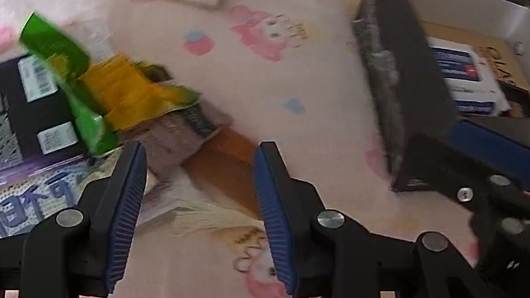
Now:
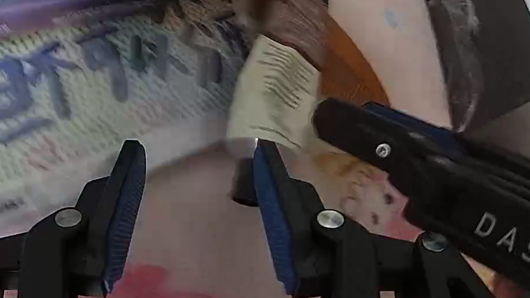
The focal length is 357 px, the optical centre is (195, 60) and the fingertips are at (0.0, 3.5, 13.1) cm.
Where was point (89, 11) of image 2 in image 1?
[47, 168]
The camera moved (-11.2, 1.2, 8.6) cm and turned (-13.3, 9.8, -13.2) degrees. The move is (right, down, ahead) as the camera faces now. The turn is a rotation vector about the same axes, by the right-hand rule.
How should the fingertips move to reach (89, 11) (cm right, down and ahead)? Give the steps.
Same point in image 1: (47, 168)
Lens distortion: too large to triangulate
Depth by eye ≈ 12.7 cm
Right of the camera = (x − centre x) × depth / focal length = (89 − 195) × 12.7 / 357 = -3.8 cm
Down from the camera = (y − centre y) × depth / focal length = (11 − 60) × 12.7 / 357 = -1.7 cm
Offset = (right, down, depth) − fingertips = (-3.8, -1.7, 12.7) − (0.0, 3.5, 13.1) = (-3.8, -5.2, -0.4) cm
Between the fingers? no
